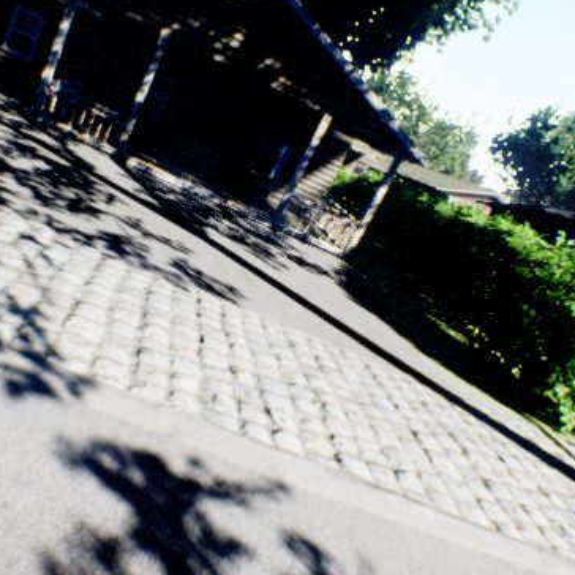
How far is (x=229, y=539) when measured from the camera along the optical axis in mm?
3513

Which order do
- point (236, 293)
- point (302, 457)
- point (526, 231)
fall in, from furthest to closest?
1. point (526, 231)
2. point (236, 293)
3. point (302, 457)

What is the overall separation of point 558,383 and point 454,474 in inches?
172

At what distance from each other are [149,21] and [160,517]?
507 inches

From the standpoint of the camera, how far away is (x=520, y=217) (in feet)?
101

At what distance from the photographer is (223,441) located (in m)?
4.43

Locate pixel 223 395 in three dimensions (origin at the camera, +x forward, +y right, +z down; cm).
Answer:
(505, -66, 105)

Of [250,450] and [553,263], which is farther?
[553,263]

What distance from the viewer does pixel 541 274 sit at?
10061mm

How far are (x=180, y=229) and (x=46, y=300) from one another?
17.5 ft

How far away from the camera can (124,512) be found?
322cm

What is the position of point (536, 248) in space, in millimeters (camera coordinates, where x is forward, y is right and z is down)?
(10456, 4689, -797)

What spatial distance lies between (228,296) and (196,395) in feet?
10.5

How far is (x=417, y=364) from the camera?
958 centimetres

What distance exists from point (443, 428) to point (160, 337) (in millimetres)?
4014

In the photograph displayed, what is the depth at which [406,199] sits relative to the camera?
2427 centimetres

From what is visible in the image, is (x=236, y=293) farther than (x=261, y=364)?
Yes

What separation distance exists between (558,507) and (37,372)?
6.22 m

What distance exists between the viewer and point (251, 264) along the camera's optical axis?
10.3 metres

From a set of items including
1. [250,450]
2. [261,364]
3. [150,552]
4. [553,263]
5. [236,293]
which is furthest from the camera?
[553,263]

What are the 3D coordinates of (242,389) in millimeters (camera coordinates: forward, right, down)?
(5333, -501, 1043)

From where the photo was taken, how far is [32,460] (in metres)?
3.17

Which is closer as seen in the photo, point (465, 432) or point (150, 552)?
point (150, 552)
